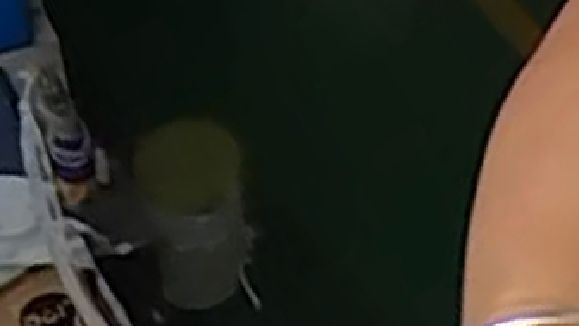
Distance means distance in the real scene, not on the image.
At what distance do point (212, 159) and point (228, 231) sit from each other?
60 millimetres

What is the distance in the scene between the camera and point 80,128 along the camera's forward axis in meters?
0.790

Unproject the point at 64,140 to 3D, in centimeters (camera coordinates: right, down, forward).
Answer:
(-13.3, -1.3, 78.9)

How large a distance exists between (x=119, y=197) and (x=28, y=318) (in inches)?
5.13

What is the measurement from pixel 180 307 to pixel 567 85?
58.9cm

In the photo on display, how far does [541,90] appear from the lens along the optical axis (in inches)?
15.52

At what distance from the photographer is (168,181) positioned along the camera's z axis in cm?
86.4

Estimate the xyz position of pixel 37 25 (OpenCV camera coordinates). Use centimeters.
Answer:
(-18.0, -9.8, 95.5)

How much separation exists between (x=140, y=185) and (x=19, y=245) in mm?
124

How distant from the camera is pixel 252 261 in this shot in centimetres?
94.9

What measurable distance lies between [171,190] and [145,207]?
0.022 meters

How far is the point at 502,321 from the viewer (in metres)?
0.324

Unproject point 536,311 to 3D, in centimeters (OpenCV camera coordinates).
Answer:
(6.1, 3.7, 32.5)

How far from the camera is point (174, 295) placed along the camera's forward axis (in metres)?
0.924

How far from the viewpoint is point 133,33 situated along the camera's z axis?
3.106 ft

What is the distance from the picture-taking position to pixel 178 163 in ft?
2.851

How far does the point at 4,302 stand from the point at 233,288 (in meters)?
0.235

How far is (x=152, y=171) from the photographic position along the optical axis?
86.4 cm
